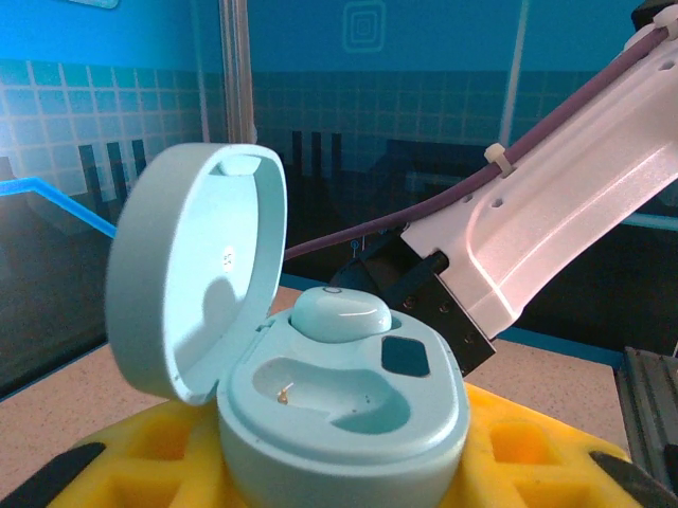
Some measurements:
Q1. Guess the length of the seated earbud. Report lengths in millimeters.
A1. around 22 mm

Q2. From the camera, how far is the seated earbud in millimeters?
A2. around 88 mm

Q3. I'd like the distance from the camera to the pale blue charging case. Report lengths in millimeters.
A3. around 70 mm

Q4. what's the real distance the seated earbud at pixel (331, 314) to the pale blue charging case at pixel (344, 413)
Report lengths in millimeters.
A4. around 23 mm

